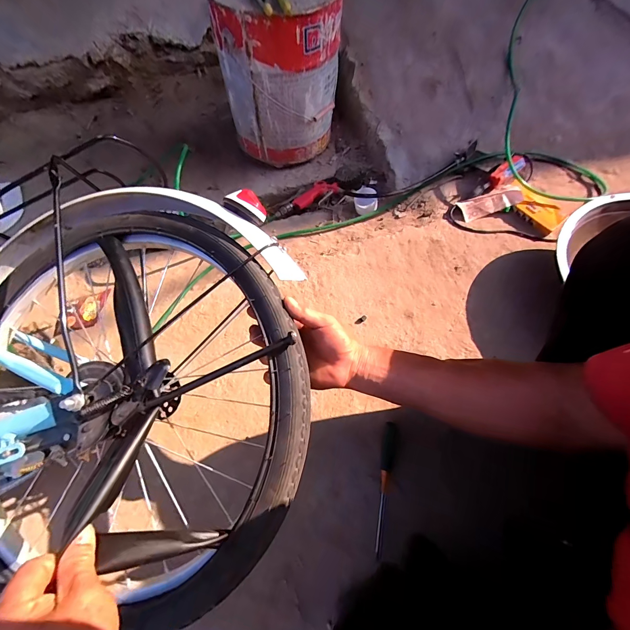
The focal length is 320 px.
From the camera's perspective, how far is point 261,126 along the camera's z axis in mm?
762

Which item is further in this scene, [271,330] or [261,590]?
[261,590]

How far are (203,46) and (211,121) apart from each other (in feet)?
0.765

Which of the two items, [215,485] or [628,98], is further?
[628,98]

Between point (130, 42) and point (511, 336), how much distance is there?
129.0 centimetres

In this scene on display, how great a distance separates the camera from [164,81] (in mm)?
1007

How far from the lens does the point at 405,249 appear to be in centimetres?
75.9

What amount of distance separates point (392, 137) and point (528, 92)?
0.369 meters

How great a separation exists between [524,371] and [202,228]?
43.3 centimetres

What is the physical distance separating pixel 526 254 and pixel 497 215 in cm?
11.7

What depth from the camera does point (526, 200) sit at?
29.49 inches

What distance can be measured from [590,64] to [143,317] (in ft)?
4.052

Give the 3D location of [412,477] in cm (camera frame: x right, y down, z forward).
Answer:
(16.8, 28.1, 54.7)

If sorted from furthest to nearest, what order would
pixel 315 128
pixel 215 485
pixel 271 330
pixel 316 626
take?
pixel 315 128, pixel 215 485, pixel 316 626, pixel 271 330

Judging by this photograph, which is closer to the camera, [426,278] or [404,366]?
[404,366]

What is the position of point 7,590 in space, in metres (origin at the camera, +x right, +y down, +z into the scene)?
(-0.226, 0.203, 0.232)

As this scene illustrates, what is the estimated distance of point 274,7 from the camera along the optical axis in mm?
543

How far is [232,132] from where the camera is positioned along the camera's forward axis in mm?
902

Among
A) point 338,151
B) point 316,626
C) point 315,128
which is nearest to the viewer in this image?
point 316,626

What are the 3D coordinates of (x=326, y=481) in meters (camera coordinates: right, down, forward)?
(0.021, 0.296, 0.562)

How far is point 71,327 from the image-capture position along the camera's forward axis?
0.704m

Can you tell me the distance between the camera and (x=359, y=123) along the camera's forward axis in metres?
0.863

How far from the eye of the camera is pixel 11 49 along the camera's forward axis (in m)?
0.885
